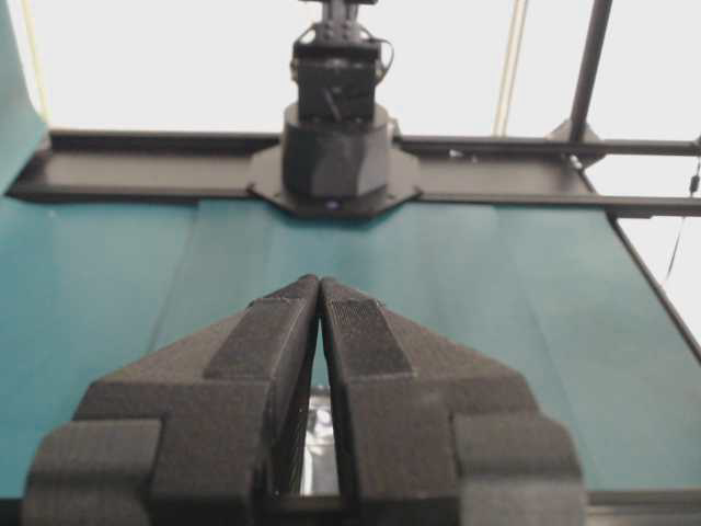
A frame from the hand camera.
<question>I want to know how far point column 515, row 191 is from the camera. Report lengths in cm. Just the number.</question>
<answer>77</answer>
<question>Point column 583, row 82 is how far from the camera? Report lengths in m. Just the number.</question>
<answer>0.86</answer>
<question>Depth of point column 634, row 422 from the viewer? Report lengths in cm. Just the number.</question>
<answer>47</answer>
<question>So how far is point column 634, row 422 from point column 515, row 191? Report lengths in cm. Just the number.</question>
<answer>35</answer>
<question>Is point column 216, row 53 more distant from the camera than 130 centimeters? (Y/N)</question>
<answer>N</answer>
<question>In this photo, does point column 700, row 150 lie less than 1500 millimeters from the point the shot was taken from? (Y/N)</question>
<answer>Y</answer>
